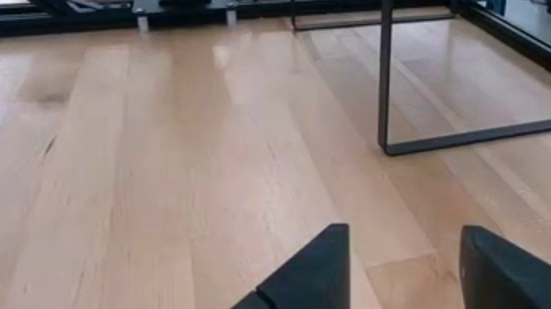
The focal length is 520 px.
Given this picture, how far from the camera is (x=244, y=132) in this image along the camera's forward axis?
443mm

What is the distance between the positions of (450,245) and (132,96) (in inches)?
13.10

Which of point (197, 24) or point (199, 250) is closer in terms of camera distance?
point (199, 250)

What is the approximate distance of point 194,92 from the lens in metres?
0.513

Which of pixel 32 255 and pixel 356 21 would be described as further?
pixel 356 21

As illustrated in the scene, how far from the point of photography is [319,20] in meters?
0.690

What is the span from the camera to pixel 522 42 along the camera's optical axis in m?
0.568

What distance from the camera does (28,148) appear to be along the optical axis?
43.8cm

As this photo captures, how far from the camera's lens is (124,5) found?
27.23 inches

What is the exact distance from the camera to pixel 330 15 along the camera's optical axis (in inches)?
27.93

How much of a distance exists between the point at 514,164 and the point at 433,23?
1.126 ft

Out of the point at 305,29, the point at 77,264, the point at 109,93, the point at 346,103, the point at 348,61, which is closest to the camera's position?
the point at 77,264

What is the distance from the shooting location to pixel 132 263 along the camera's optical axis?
315 millimetres

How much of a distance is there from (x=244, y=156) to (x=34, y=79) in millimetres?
268

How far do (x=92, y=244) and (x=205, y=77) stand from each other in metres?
0.251

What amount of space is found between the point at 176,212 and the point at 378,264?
0.451 feet

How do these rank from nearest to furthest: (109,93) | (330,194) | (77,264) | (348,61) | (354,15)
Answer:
(77,264) < (330,194) < (109,93) < (348,61) < (354,15)

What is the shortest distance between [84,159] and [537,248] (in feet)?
1.077

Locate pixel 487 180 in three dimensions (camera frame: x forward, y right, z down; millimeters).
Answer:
(361, 154, 18)

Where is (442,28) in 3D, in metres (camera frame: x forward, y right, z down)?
(0.652, 0.217, -0.165)

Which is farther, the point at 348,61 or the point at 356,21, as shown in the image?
the point at 356,21

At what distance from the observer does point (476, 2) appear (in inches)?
27.13

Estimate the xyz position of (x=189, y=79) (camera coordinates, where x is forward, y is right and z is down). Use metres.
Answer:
(0.540, -0.082, -0.075)
